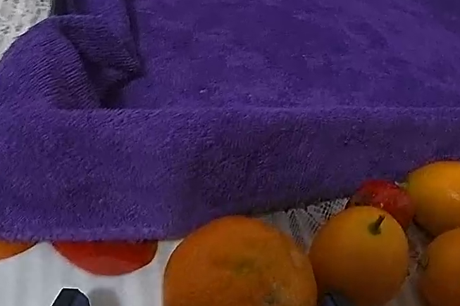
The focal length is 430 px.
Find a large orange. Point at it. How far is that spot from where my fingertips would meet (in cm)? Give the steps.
Where the fingertips would meet: pixel (203, 299), depth ≈ 13.1 cm
Large orange: pixel (239, 287), depth ≈ 9.6 cm
Forward = object depth − fingertip depth = 9.6 − 13.1 = -3.5 cm
Right of the fingertips ≈ 0.8 cm
Down from the fingertips ≈ -1.2 cm
Straight-line distance = √(forward² + right² + down²) = √((-3.5)² + 0.8² + (-1.2)²) = 3.8 cm
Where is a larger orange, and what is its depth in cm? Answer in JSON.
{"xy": [455, 195], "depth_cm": 14.1}
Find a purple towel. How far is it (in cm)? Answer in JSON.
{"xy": [204, 71], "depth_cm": 19.7}
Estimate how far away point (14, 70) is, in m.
0.130
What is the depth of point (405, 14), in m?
0.281
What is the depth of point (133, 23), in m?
0.213
